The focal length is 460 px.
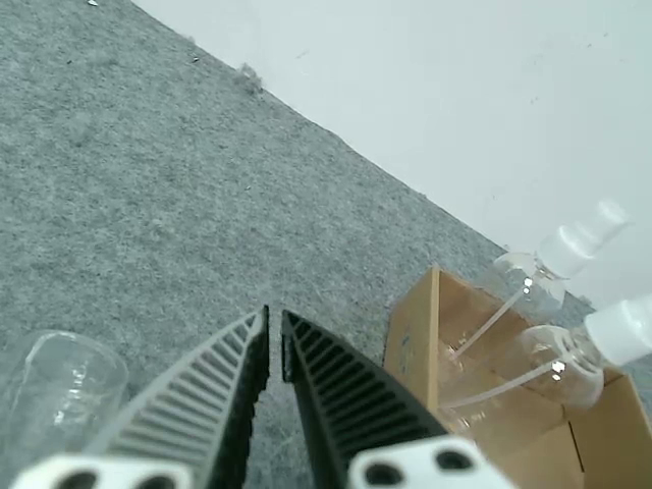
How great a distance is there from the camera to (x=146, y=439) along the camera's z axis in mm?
83

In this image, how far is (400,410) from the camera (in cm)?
8.3

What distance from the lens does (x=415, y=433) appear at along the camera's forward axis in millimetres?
78

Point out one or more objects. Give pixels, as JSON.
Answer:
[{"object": "clear bottle", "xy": [56, 391]}]

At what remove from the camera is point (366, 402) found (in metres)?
0.09

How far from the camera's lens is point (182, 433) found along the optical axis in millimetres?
83

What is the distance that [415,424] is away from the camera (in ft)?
0.26

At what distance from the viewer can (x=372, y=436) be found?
0.08m

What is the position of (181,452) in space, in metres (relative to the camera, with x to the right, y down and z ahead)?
(-0.023, 0.035, 0.078)

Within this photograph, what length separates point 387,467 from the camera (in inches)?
2.63
